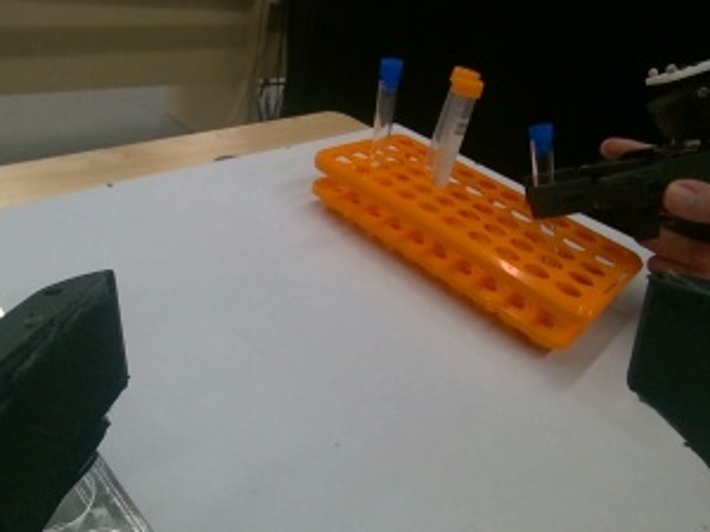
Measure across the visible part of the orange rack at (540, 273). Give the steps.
Real span ≈ 24.0 cm
Edges: (320, 153), (605, 309)
Apparent span = sqrt((605 - 320)^2 + (309 - 153)^2) = 325 px
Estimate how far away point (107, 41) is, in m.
1.47
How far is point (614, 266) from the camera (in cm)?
36.3
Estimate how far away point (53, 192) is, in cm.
42.6
